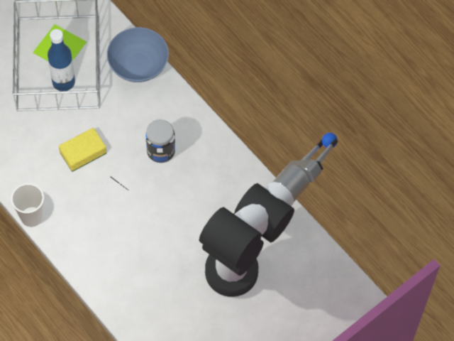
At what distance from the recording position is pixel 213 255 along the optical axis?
11.827 feet

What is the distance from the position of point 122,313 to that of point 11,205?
399mm

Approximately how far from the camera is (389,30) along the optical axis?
5098mm

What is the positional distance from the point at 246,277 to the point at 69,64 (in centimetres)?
70.1

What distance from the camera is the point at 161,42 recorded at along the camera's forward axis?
13.136 ft

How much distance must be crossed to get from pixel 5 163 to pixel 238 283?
0.672 meters

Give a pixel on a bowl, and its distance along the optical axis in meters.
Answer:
[137,55], 4.030 meters

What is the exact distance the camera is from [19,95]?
397.6cm

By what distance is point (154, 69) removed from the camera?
4.005 meters

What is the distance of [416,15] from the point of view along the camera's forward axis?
16.814 ft

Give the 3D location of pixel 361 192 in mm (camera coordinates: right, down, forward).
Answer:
(419, 67, 4835)

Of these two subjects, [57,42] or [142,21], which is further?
[142,21]

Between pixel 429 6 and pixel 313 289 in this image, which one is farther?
pixel 429 6

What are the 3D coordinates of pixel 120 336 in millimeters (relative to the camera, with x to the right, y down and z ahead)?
(-252, 394, 3692)

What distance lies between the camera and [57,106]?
394.1 centimetres

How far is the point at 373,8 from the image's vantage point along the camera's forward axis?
16.841 ft

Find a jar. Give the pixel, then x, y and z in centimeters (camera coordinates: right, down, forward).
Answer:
(160, 141), at (-16.3, -7.2, 380.3)

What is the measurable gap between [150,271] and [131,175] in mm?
264
